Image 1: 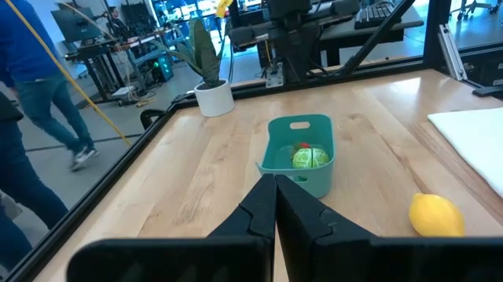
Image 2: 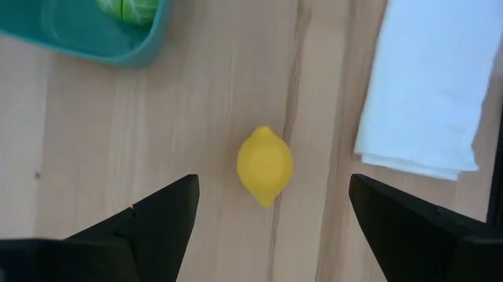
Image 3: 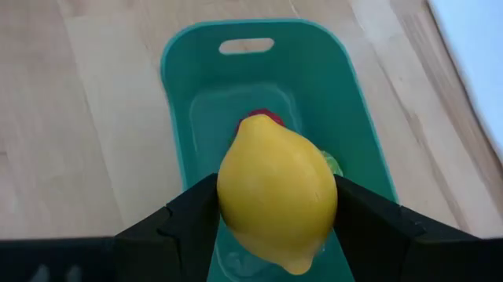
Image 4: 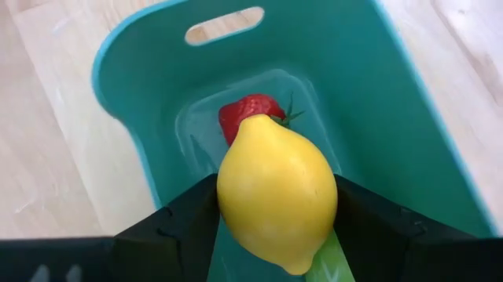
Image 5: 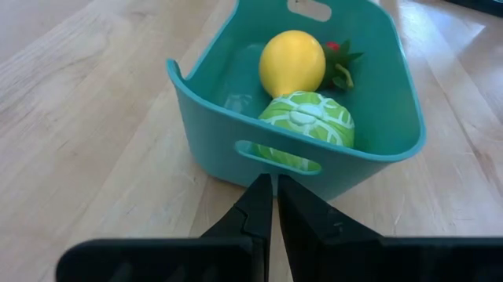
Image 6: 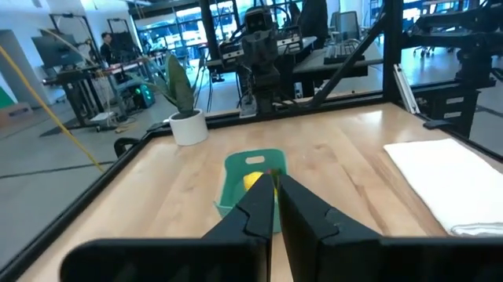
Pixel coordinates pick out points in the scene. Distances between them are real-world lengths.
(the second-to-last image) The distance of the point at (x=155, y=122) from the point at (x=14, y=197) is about 7.1 cm.
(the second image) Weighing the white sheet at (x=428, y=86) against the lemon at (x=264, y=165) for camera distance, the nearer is the lemon.
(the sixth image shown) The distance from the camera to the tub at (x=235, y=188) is 43.8 cm.
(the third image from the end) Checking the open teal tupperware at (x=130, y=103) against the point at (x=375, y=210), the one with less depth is the point at (x=375, y=210).
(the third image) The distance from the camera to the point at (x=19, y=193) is 14.3 cm.
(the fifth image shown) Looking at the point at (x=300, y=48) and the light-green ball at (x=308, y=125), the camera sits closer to the light-green ball at (x=308, y=125).
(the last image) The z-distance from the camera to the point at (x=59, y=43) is 346.7 cm.
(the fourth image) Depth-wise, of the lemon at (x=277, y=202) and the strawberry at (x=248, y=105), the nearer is the lemon.
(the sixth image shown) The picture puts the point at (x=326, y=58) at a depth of 102.9 cm.
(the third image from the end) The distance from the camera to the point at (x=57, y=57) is 14.3 cm.
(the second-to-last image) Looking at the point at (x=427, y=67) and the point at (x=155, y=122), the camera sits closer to the point at (x=155, y=122).
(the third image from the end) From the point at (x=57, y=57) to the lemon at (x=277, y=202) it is 15.1 cm.
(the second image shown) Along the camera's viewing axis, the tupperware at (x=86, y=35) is 19.0 cm out.
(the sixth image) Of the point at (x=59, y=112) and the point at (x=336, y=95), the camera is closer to the point at (x=336, y=95).
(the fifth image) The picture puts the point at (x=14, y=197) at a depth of 10.9 cm.
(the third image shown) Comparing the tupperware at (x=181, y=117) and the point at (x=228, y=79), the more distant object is the point at (x=228, y=79).
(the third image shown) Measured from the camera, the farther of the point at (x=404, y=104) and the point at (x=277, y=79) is the point at (x=404, y=104).
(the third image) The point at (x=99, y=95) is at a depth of 16.6 cm.
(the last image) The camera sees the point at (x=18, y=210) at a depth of 210.9 cm.
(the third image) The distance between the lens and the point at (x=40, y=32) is 16.8 cm.
